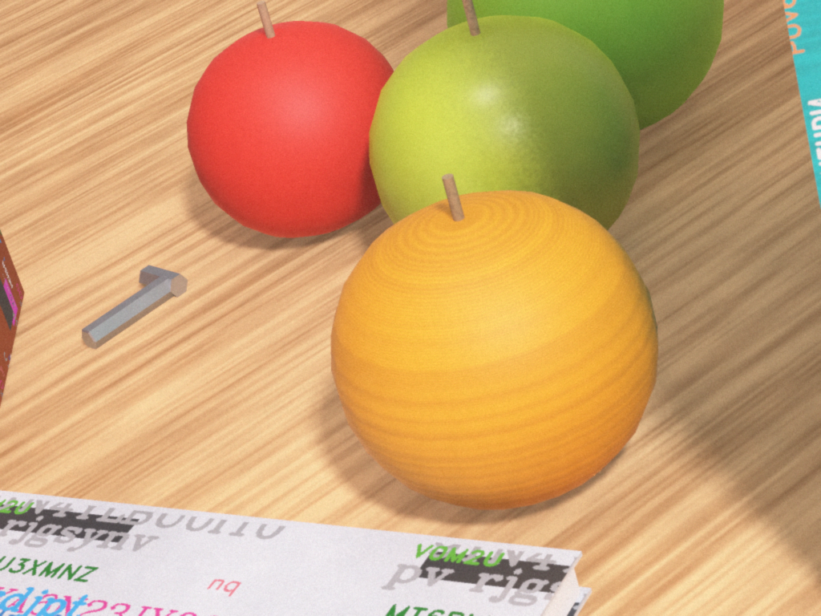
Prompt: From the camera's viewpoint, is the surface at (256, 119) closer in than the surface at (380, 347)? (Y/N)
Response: N

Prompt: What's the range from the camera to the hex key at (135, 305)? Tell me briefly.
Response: Relative to the camera, the hex key at (135, 305) sits at a depth of 24 inches.

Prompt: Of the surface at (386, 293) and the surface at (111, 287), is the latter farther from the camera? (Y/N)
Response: Y

